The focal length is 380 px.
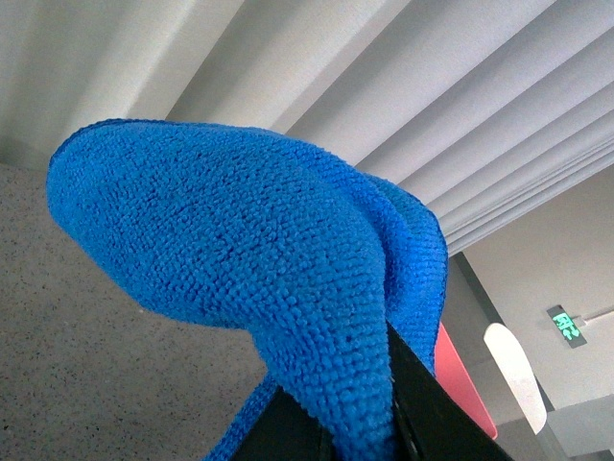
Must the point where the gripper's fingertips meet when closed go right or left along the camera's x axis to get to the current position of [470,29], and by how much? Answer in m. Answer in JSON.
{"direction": "right", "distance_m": 0.166}

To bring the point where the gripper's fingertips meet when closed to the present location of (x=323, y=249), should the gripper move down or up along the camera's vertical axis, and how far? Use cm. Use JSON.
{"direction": "up", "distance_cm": 1.9}

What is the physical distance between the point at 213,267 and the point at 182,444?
0.376 m

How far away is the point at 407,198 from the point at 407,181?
2.035 feet

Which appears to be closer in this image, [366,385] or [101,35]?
[366,385]

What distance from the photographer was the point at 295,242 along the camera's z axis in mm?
75

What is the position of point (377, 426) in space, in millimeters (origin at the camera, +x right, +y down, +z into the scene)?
(12, 31, 62)

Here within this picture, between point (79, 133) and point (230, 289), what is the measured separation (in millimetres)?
74

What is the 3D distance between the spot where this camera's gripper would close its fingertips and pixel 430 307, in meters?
0.030

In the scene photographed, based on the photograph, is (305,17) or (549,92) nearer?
(305,17)

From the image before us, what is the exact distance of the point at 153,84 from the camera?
392 millimetres

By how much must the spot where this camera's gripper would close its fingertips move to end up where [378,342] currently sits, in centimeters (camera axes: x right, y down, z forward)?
(0.4, -0.2, -3.3)

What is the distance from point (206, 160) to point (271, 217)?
0.026 meters

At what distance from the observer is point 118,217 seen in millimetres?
90

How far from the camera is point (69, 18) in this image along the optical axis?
35.1 centimetres

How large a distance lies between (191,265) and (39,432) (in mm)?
334

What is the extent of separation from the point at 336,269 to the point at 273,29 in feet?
1.306

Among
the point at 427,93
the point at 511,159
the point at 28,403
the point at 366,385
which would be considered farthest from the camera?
the point at 511,159

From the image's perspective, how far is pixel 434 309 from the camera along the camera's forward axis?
0.114 meters

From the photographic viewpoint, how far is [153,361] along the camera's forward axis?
15.85 inches

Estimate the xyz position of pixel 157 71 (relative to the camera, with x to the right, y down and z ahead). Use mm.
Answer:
(-147, -163, 377)

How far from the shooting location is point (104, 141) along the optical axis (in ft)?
0.335

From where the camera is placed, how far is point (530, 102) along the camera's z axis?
569 millimetres

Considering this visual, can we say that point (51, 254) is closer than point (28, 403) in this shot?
No

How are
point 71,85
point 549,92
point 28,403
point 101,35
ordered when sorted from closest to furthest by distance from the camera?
point 28,403
point 101,35
point 71,85
point 549,92

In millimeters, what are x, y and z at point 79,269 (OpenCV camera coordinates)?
(-242, 35, 404)

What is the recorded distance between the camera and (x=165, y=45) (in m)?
0.353
